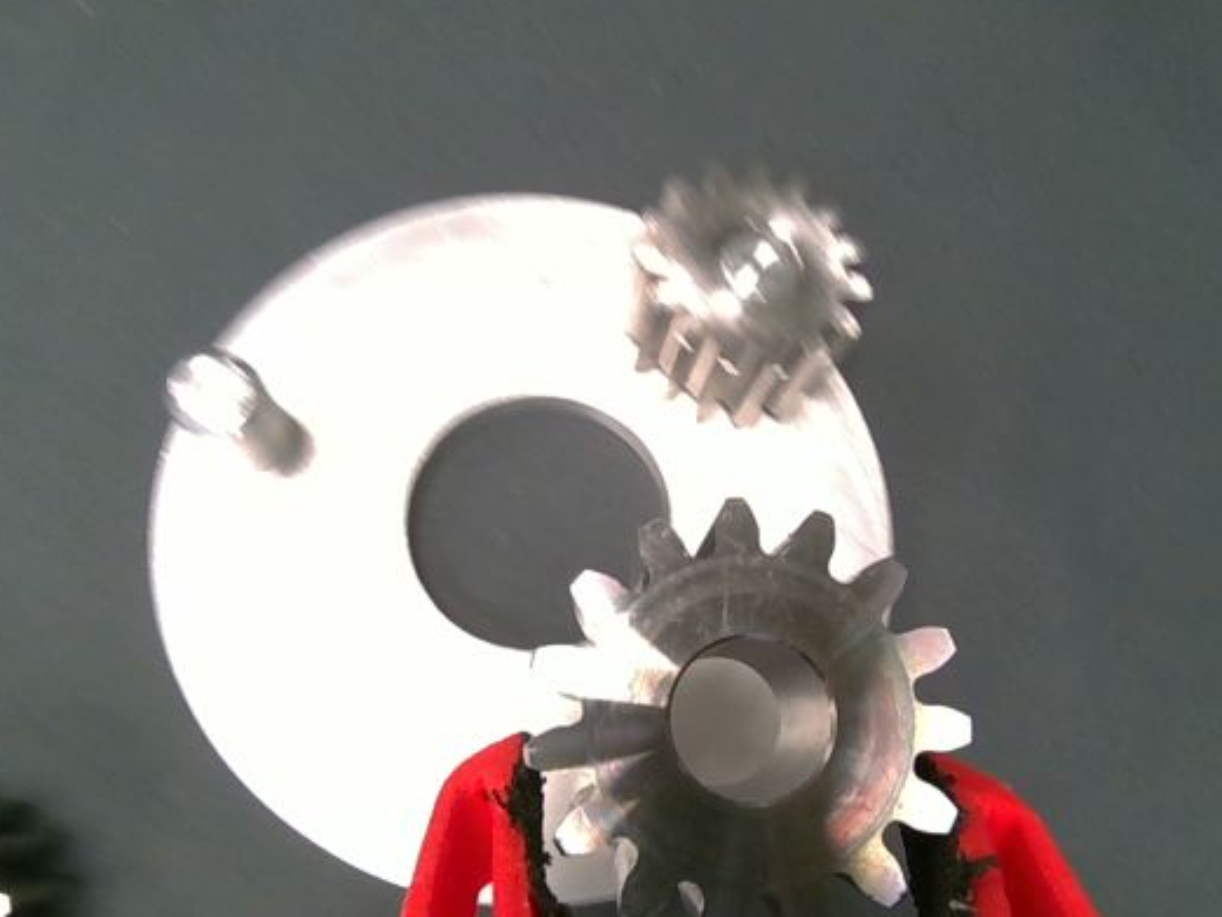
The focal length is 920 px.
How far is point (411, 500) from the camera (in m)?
0.172
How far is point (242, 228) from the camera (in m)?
0.183
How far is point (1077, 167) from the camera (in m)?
0.212
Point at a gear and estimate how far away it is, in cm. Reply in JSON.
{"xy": [749, 287], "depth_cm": 15.5}
